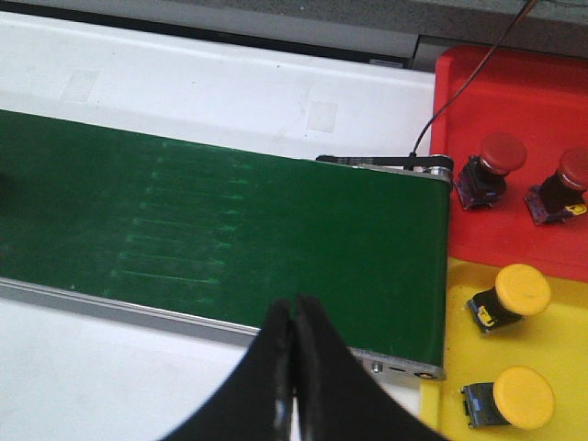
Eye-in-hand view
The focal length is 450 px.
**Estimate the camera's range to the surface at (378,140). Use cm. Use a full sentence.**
From the viewpoint of this photo, the surface at (378,140) is 47.8 cm away.

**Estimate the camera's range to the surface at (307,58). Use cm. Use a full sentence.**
From the viewpoint of this photo, the surface at (307,58) is 53.6 cm away.

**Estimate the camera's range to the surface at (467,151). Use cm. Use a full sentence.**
From the viewpoint of this photo, the surface at (467,151) is 46.6 cm away.

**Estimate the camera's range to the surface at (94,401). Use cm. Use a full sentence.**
From the viewpoint of this photo, the surface at (94,401) is 35.7 cm away.

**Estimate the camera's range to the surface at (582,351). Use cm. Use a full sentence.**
From the viewpoint of this photo, the surface at (582,351) is 37.0 cm away.

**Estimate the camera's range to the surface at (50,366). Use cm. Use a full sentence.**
From the viewpoint of this photo, the surface at (50,366) is 37.0 cm away.

